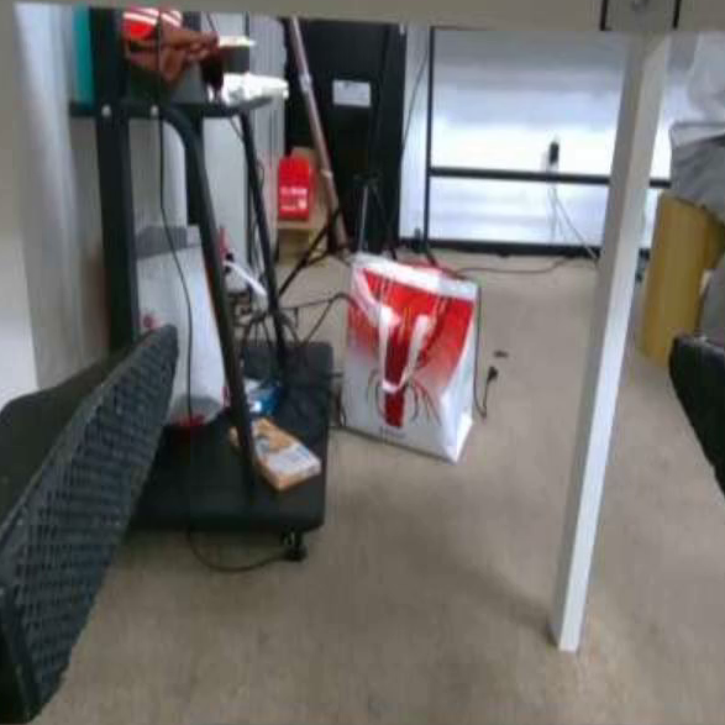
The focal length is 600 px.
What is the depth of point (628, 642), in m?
0.90
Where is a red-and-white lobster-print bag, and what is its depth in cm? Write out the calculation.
Position in the image: (411, 313)
Edges: (346, 353), (473, 363)
Span in pixels = √((473 - 346)² + (363 - 353)²) = 127 px
Actual span ≈ 28.5 cm
Distance from the camera = focal length × actual span / span in pixels = 600 × 28.5 / 127 = 134.6 cm
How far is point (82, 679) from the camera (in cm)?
80.4
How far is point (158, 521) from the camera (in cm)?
99.5
